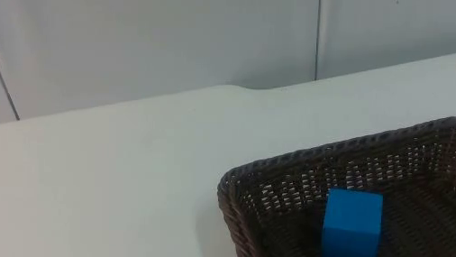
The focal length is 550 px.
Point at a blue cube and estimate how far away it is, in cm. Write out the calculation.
Location: (352, 220)
Opposite edges: (324, 225), (379, 233)
Apparent span = √((379 − 324)² + (233 − 225)²) = 56 px
True span ≈ 4.7 cm
Depth = focal length × true span ÷ apparent span = 550 × 4.7 ÷ 56 = 46.2 cm
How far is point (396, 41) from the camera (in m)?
0.791
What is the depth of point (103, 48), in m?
0.657
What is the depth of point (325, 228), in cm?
47.4
